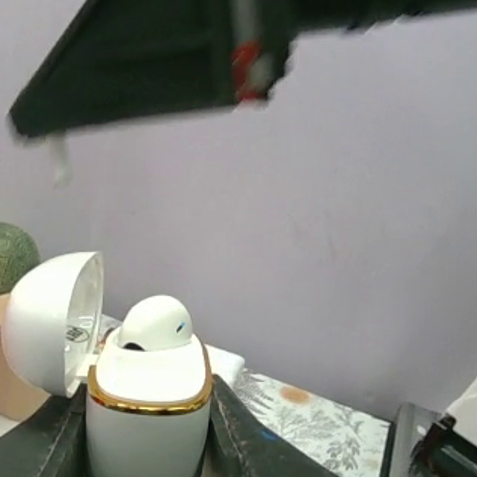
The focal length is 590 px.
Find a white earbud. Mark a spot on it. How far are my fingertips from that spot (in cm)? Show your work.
Where the fingertips would meet: at (148, 383), depth ≈ 14.9 cm
White earbud: at (157, 325), depth ≈ 12.6 cm
Ahead = object depth - fingertip depth = 12.6 - 14.9 = -2.3 cm
Right of the fingertips ≈ 0.2 cm
Down from the fingertips ≈ -1.5 cm
Total distance = √(ahead² + right² + down²) = √((-2.3)² + 0.2² + (-1.5)²) = 2.8 cm
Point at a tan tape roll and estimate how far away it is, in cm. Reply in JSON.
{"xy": [12, 397], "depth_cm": 62.5}
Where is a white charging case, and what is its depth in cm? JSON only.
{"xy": [147, 403], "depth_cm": 10.8}
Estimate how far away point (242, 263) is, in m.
0.831
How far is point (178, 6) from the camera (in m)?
0.205
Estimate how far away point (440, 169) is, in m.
0.692
